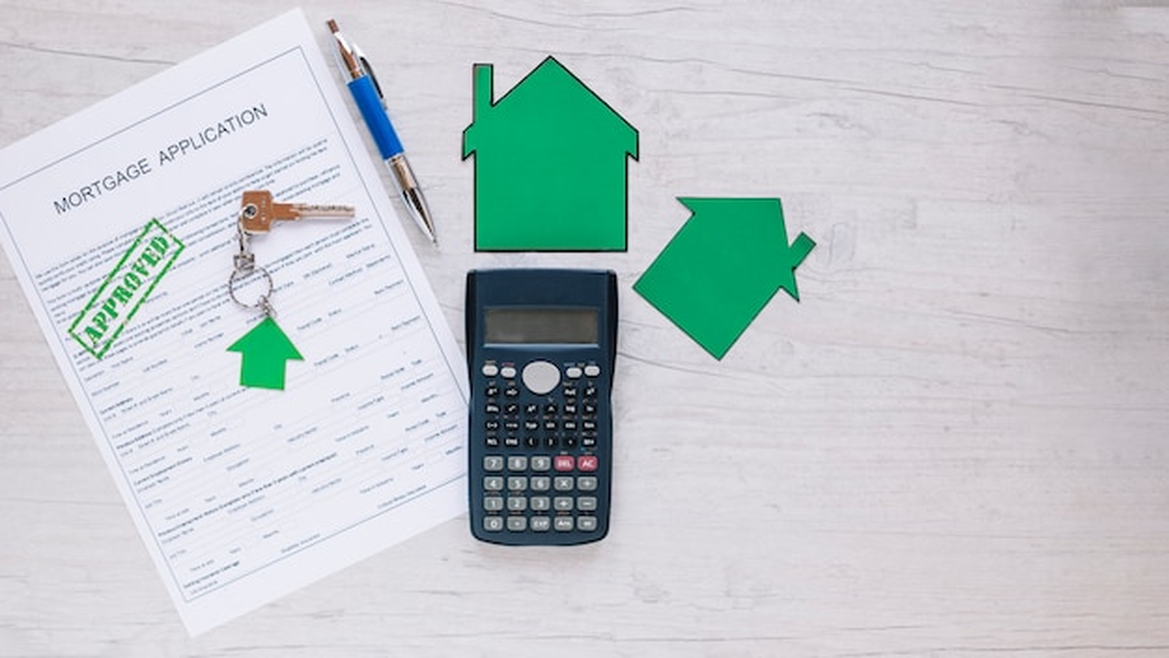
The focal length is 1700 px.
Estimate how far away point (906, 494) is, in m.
0.990
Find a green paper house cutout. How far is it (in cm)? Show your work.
Position in the image: (548, 165)
Edges: (488, 64), (579, 249)
Size in pixels = sqrt((579 - 488)**2 + (249 - 64)**2) = 206 px
Real size ~ 11.8 cm
Depth = focal length * real size / size in pixels = 1700 * 11.8 / 206 = 97.4 cm
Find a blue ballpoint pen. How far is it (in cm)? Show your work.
Position in the image: (381, 129)
Edges: (333, 21), (434, 242)
Size in pixels = sqrt((434 - 333)**2 + (242 - 21)**2) = 243 px
Real size ~ 13.7 cm
Depth = focal length * real size / size in pixels = 1700 * 13.7 / 243 = 95.8 cm
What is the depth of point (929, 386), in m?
0.989
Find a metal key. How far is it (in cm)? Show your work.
Position in the image: (273, 212)
Edges: (239, 212), (352, 210)
Size in pixels = sqrt((352 - 239)**2 + (212 - 210)**2) = 113 px
Real size ~ 6.4 cm
Depth = focal length * real size / size in pixels = 1700 * 6.4 / 113 = 96.3 cm
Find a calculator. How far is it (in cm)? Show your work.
Position in the image: (540, 404)
Edges: (538, 544), (542, 270)
Size in pixels = sqrt((542 - 538)**2 + (544 - 270)**2) = 274 px
Real size ~ 15.5 cm
Depth = focal length * real size / size in pixels = 1700 * 15.5 / 274 = 96.2 cm
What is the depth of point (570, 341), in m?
0.963
